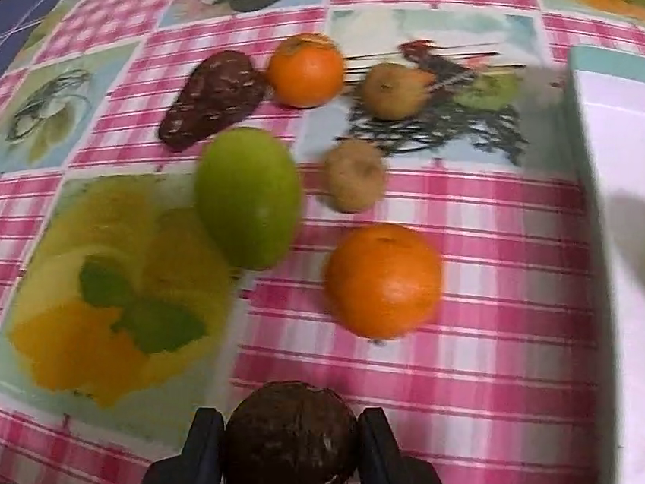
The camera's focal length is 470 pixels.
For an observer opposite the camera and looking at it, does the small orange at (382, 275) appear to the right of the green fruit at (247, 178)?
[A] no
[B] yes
[A]
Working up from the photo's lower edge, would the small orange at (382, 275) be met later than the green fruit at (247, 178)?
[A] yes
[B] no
[B]
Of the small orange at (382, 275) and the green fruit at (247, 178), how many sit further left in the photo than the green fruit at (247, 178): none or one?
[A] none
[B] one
[A]
